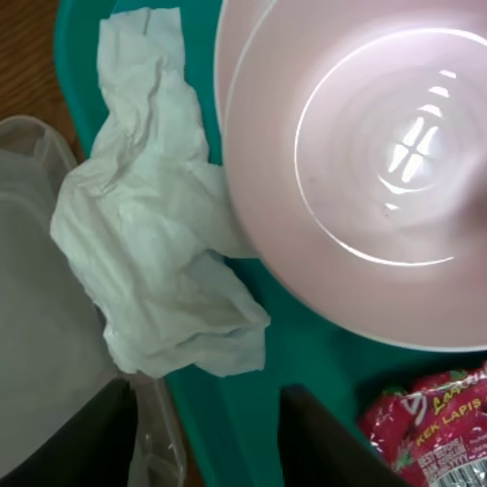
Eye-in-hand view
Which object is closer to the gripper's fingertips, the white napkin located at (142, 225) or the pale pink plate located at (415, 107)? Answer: The white napkin
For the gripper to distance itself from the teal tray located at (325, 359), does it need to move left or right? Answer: Left
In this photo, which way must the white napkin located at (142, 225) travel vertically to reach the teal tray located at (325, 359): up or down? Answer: Down
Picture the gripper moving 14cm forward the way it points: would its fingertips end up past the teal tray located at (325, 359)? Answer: Yes
